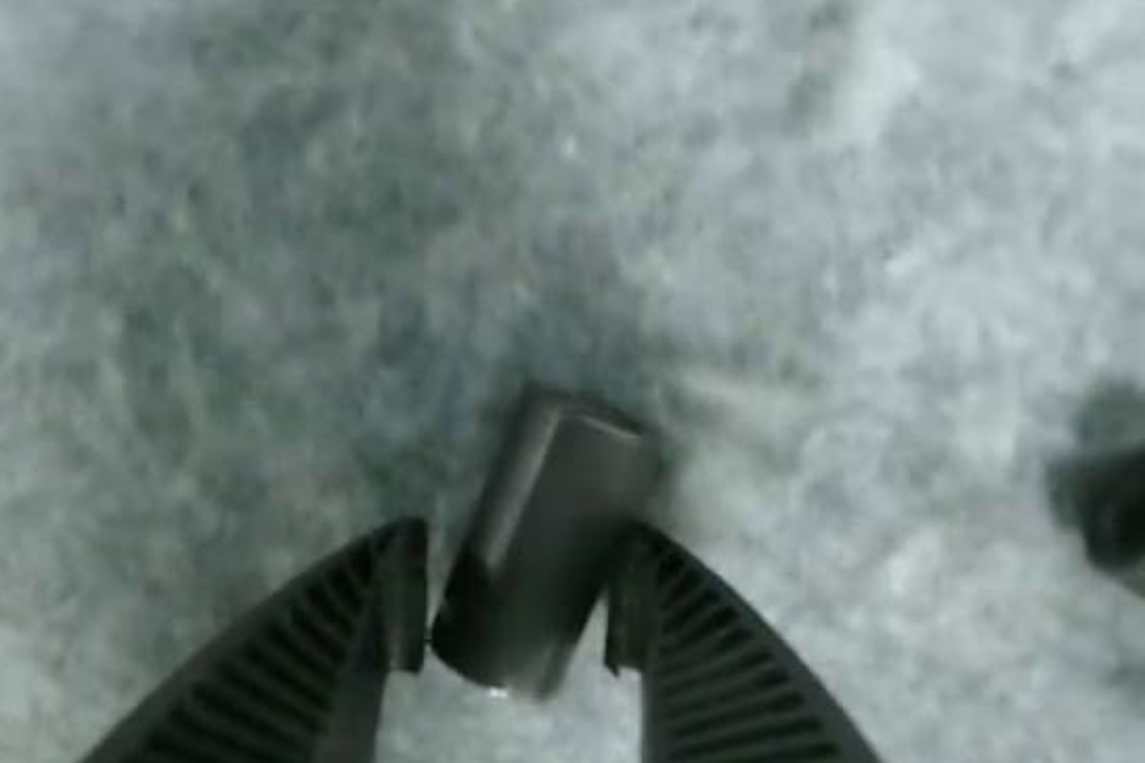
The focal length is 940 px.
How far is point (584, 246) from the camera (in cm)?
11.7
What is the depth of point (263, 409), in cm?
12.3
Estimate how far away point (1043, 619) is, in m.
0.11
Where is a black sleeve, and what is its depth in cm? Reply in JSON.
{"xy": [542, 529], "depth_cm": 10.8}
